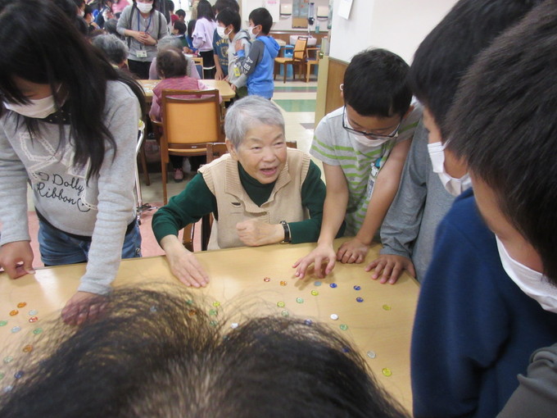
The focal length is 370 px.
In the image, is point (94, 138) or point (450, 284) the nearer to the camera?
point (450, 284)

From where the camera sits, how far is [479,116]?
0.37m

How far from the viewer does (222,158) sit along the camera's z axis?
1456 millimetres

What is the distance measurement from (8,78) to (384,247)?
113cm

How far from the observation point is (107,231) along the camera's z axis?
3.20ft

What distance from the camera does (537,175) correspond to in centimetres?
32

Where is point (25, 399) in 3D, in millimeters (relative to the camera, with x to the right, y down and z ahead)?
(-211, 159, 310)

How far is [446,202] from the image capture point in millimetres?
1074

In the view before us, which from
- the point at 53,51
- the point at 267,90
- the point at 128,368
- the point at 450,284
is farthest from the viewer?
the point at 267,90

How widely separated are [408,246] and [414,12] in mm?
3017

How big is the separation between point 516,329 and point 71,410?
573mm

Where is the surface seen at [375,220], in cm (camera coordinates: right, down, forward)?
(34, 4, 130)

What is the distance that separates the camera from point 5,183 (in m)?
1.09

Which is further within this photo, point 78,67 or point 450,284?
point 78,67

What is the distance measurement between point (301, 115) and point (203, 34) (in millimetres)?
2245

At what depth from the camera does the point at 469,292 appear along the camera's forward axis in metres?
0.57

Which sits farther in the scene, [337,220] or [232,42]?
[232,42]

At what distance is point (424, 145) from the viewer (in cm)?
114

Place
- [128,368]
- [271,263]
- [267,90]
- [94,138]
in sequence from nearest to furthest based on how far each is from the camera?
[128,368] < [94,138] < [271,263] < [267,90]

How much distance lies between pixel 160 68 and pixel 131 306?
3.70m

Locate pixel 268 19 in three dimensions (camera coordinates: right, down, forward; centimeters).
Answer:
(-12, -220, 431)

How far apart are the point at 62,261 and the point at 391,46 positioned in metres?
3.34

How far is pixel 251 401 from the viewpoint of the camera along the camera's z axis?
32cm
